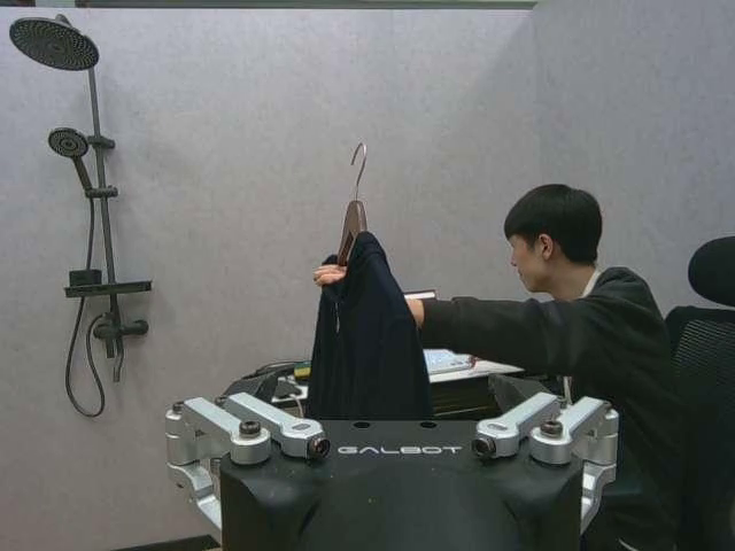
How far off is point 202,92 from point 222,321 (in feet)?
2.998

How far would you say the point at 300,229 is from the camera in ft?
6.037

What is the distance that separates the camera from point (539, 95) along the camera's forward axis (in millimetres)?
1956

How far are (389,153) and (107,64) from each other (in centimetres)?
114.5

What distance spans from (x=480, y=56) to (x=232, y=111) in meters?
1.076

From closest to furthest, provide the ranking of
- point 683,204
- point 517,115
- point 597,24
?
point 683,204, point 597,24, point 517,115

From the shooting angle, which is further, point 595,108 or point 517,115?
point 517,115

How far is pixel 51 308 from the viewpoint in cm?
170.5

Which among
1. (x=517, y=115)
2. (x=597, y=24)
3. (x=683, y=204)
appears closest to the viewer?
(x=683, y=204)

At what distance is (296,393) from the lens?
1.372 meters

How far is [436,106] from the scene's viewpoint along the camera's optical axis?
190.7 cm

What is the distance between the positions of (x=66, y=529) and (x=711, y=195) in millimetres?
2482

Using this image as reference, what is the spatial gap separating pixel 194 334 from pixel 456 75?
153.7 centimetres

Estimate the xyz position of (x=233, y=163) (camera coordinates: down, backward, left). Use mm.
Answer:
(-461, -1791, 516)

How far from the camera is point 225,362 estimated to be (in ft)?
5.946

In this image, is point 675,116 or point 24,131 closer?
point 675,116

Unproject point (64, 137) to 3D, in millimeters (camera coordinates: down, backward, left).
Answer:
(-477, -1496, 1002)

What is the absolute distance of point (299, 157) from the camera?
71.99 inches

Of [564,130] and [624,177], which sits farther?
[564,130]

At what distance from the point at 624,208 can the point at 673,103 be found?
1.146 ft

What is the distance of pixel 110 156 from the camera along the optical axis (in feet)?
5.646

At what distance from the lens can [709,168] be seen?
1203mm

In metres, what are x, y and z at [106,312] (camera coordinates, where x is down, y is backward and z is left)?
(0.128, -1.684, 0.968)
